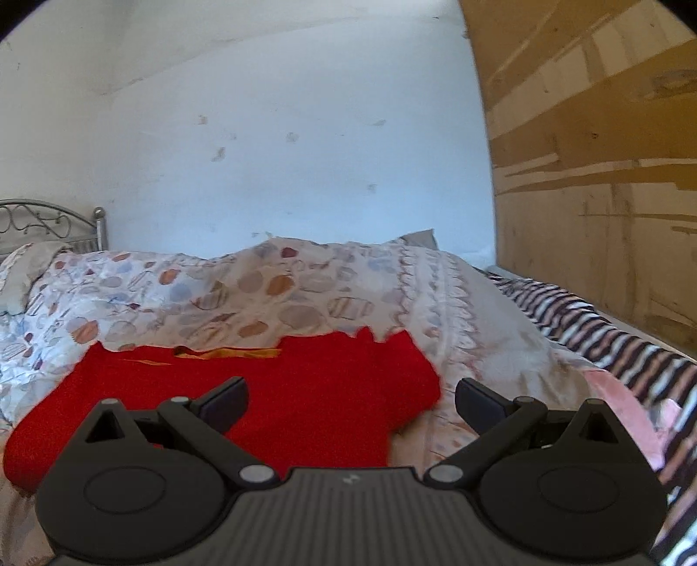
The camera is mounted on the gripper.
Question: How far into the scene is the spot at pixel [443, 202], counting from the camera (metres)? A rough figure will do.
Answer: Its depth is about 1.47 metres.

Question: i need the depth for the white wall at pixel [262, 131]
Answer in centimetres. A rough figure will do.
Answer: It's roughly 144 centimetres from the lens.

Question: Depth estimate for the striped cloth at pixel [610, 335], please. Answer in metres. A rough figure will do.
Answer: Roughly 0.37 metres.

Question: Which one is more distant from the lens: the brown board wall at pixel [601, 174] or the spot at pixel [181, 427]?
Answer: The brown board wall at pixel [601, 174].

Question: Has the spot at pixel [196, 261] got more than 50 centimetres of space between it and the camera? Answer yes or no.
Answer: yes

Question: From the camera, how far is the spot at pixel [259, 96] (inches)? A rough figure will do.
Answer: I'd say 55 inches.

